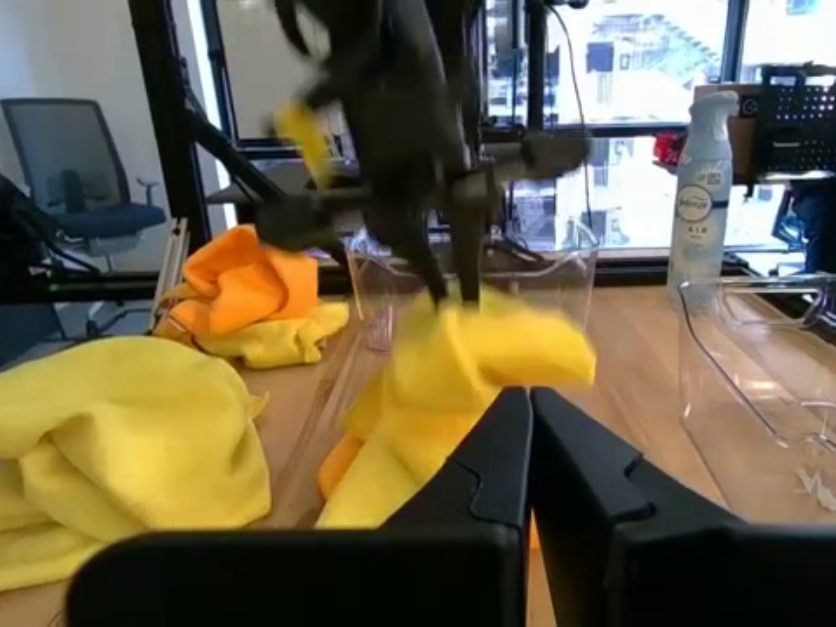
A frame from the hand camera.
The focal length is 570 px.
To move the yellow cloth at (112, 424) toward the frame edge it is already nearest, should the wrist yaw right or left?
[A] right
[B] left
A
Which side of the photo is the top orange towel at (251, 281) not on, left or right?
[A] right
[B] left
A
